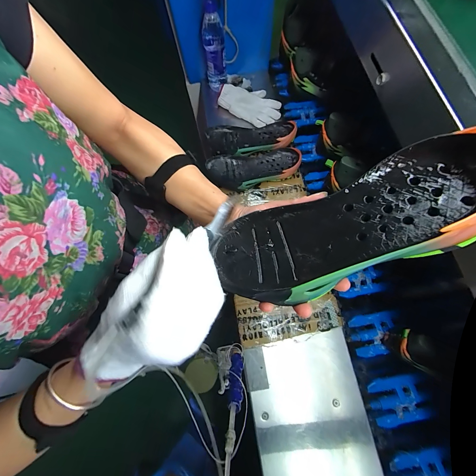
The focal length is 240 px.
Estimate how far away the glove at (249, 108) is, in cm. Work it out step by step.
Endpoints: (221, 88), (279, 119)
Physical size ~ 20.7 cm
Size in the image = sqrt((279 - 221)**2 + (119 - 88)**2) = 66 px
Distance = focal length * physical size / size in the image = 240 * 20.7 / 66 = 75.3 cm
